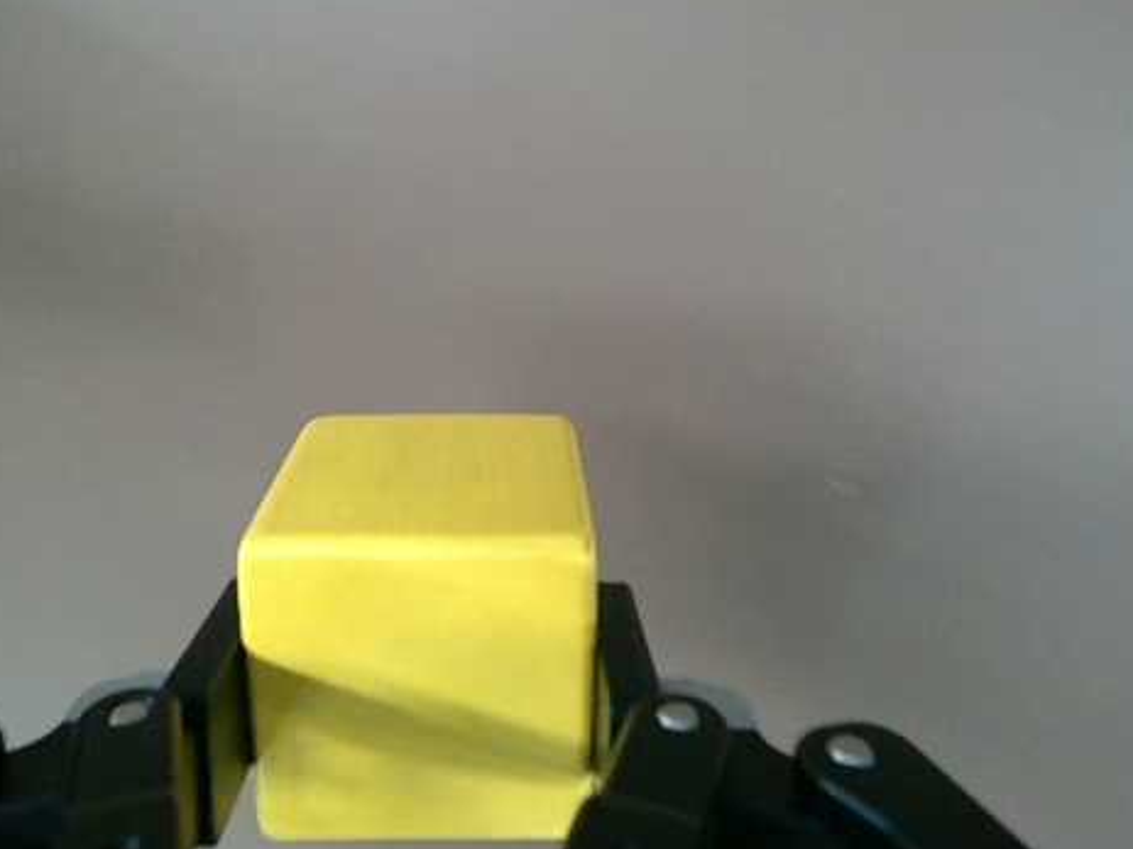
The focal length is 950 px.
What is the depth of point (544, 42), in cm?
36.0
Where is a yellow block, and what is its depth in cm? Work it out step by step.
Location: (419, 549)
Opposite edges: (243, 627), (593, 627)
Apparent span = 593 - 243 = 350 px
Physical span ≈ 4.9 cm
Distance from the camera = focal length * physical span / apparent span = 950 * 4.9 / 350 = 13.3 cm
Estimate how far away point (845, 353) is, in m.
0.37
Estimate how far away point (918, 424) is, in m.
0.37
